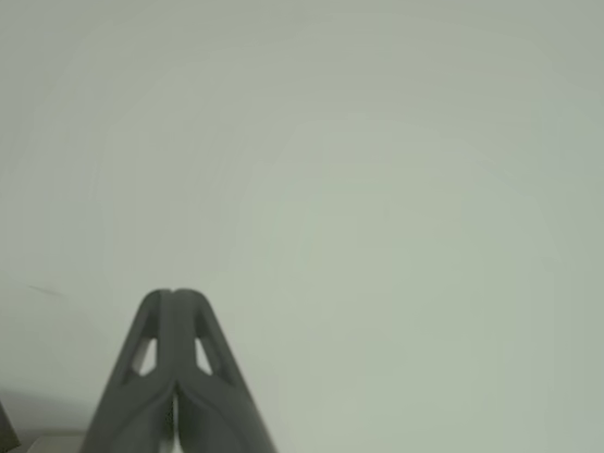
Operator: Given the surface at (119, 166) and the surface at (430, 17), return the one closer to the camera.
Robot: The surface at (430, 17)
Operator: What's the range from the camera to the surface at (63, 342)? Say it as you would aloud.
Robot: Sixty-eight centimetres
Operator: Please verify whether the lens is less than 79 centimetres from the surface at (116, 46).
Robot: Yes
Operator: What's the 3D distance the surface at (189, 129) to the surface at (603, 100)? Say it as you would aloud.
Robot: Thirty-six centimetres
